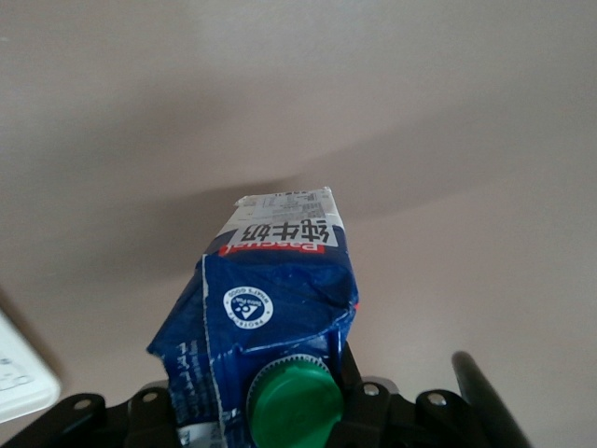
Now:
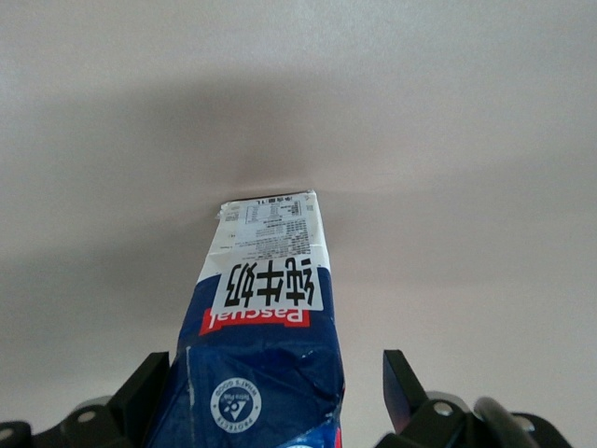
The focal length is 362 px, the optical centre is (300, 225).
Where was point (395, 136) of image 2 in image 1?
[484, 80]
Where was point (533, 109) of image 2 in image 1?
[582, 46]
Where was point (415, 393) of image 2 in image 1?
on the gripper
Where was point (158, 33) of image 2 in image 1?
[320, 20]
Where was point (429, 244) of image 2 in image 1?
[508, 162]
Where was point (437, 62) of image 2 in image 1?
[514, 19]
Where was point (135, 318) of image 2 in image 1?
hidden
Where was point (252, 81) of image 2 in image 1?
[385, 49]
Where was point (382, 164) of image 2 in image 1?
[475, 103]
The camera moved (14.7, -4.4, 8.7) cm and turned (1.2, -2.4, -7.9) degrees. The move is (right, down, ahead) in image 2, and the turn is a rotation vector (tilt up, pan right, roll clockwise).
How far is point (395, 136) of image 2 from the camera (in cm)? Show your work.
Same point in image 1: (484, 80)
Lens distortion: small
Corrected for the turn = (484, 80) rotated by (-1.2, 2.4, 7.9) degrees = (520, 113)
Disparity in x = 520 - 395 = 125 px
Pixels from centre = 520 - 300 = 220 px
Depth = (focal length * move right - pixels from centre * move ahead) / disparity = (362 * 14.7 - 220 * 8.7) / 125 = (5321.4 - 1914) / 125 = 3407.4 / 125 = 27.3 cm
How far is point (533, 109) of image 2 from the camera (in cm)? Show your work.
Same point in image 1: (582, 46)
Lens distortion: small
Corrected for the turn = (582, 46) rotated by (-1.2, 2.4, 7.9) degrees = (627, 92)
Disparity in x = 627 - 533 = 94 px
Pixels from centre = 627 - 300 = 327 px
Depth = (focal length * move right - pixels from centre * move ahead) / disparity = (362 * 14.7 - 327 * 8.7) / 94 = (5321.4 - 2844.9) / 94 = 2476.5 / 94 = 26.3 cm
